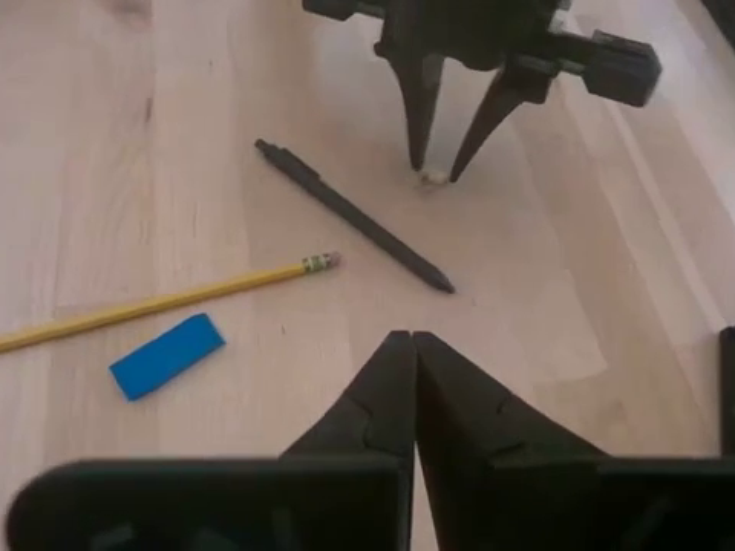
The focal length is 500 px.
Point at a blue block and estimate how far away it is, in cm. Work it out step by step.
Pixel: (167, 355)
Opposite edges: (156, 338), (178, 375)
Span in pixels = sqrt((178 - 156)^2 + (375 - 338)^2) = 43 px
True span ≈ 2.1 cm
Distance from the camera = focal length * true span / span in pixels = 500 * 2.1 / 43 = 24.4 cm
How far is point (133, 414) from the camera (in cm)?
22.5
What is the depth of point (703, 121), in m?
0.382
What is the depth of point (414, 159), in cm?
30.3
